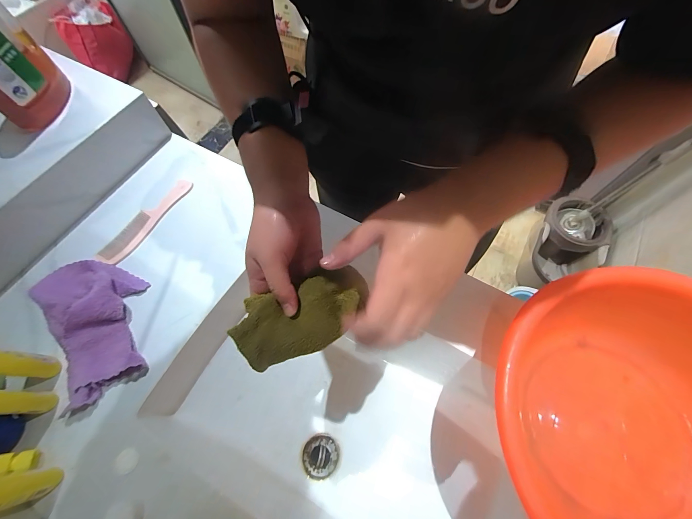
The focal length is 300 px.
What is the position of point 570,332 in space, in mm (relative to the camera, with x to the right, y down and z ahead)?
(349, 113, 467)

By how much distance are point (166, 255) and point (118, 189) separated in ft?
0.655

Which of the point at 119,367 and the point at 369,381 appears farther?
the point at 369,381

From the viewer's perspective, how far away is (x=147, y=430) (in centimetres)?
43.4

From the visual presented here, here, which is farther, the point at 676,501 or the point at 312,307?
the point at 676,501

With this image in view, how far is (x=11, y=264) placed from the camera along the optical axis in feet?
1.684

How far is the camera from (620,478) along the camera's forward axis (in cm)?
38.7

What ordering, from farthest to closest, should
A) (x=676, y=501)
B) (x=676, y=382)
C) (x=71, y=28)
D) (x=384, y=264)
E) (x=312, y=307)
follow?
(x=71, y=28), (x=676, y=382), (x=676, y=501), (x=312, y=307), (x=384, y=264)

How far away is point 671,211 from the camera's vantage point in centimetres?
96.2

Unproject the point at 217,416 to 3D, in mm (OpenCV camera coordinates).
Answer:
(-216, 264, 505)

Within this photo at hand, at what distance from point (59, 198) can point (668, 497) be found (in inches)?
39.47

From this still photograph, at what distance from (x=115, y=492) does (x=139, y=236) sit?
1.289 ft

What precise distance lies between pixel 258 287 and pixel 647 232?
1.315 m

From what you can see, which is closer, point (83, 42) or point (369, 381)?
point (369, 381)

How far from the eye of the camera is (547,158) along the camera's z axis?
10.09 inches

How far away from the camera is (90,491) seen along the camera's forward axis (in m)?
0.393

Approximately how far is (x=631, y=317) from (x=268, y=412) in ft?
1.954

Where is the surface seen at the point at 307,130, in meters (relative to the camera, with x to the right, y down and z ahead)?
(-0.042, -0.142, 0.331)

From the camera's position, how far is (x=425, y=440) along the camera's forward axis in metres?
0.511

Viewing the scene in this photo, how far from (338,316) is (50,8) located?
2791 mm

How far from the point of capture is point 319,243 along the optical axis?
0.359 metres

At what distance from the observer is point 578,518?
1.144 feet

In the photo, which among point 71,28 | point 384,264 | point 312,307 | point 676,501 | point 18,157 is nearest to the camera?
point 384,264
